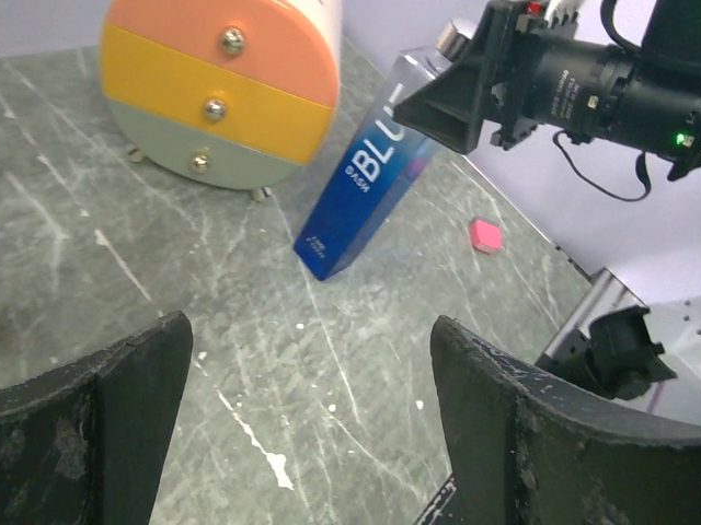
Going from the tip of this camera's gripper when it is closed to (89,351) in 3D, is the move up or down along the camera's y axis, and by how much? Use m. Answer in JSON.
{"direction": "down", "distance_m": 0.063}

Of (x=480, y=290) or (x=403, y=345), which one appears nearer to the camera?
(x=403, y=345)

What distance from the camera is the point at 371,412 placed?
502 millimetres

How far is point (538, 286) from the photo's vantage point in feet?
2.408

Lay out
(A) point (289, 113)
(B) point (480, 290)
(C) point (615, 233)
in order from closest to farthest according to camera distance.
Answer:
(A) point (289, 113), (B) point (480, 290), (C) point (615, 233)

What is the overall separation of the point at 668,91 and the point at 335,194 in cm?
29.4

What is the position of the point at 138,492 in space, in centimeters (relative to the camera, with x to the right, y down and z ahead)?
(-4.9, 5.4, 10.7)

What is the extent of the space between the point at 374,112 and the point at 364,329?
251 millimetres

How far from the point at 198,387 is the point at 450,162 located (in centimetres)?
57.2

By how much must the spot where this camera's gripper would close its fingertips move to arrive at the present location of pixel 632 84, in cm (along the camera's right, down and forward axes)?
(18.3, -12.6, 14.3)

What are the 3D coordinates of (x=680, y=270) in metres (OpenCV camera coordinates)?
(0.516, 0.013, 0.757)

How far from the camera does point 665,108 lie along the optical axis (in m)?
0.289

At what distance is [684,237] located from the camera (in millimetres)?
734

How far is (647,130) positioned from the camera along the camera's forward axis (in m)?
0.299

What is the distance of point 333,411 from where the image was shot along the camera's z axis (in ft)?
1.590

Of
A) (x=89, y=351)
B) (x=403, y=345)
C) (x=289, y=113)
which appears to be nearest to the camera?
(x=89, y=351)

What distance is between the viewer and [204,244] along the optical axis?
52.9 centimetres

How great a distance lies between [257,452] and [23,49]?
561 millimetres

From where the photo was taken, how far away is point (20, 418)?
0.066 metres

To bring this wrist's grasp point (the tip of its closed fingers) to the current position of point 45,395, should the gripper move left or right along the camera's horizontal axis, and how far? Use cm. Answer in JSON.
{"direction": "left", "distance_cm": 4.0}

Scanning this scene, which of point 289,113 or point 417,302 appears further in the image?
point 417,302

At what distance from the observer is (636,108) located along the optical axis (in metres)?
0.295

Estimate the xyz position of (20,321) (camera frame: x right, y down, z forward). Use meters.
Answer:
(-0.295, 0.052, 0.405)

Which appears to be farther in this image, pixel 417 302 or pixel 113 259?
pixel 417 302

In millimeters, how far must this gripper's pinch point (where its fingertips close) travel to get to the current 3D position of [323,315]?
398

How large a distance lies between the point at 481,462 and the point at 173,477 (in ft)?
1.210

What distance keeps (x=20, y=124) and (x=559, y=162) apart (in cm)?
77.7
